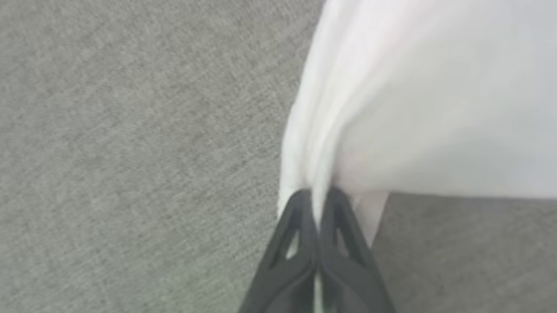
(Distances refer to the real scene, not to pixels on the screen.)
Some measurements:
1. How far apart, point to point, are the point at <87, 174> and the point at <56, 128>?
approx. 0.020m
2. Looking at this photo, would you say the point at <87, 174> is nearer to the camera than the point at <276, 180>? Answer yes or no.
no
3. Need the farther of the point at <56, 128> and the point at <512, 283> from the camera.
the point at <56, 128>
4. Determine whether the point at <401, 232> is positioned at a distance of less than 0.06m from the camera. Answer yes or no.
no
